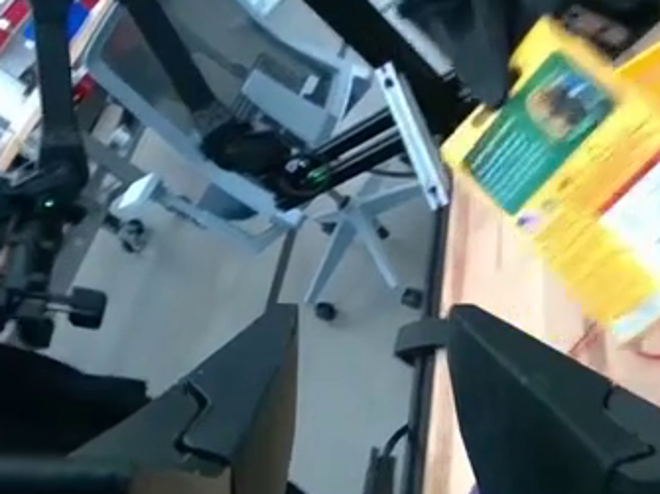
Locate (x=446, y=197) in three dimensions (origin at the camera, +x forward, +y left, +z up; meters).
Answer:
(0.627, -0.113, 0.049)

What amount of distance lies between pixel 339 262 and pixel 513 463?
2.09m

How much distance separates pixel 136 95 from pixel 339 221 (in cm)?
81.8

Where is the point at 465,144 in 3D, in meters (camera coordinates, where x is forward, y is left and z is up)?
(0.263, -0.056, 0.042)

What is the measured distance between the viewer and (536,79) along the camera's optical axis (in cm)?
24.1

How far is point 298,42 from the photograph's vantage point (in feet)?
5.74

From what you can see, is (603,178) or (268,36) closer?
(603,178)

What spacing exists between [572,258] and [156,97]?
1.35 meters

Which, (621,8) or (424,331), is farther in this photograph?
(424,331)

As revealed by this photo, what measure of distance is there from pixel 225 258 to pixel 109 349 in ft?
3.08

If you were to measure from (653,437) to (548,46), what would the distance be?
209mm

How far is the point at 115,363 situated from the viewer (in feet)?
10.43

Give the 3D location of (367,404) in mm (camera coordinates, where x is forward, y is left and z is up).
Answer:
(1730, -98, -419)

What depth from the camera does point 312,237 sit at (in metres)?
2.42

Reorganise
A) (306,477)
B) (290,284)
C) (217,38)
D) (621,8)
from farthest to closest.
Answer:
(290,284)
(306,477)
(217,38)
(621,8)

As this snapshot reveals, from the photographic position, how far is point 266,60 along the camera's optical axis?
1.67 metres

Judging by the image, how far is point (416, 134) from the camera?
2.075 feet

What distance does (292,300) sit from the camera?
90.25 inches

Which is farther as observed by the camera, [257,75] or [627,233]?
[257,75]

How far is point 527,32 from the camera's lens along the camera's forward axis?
0.26 m

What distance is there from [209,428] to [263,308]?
238.4 centimetres

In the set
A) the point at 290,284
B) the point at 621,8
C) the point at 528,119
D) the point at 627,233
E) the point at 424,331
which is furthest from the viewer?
the point at 290,284

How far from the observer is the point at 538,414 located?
0.07 metres
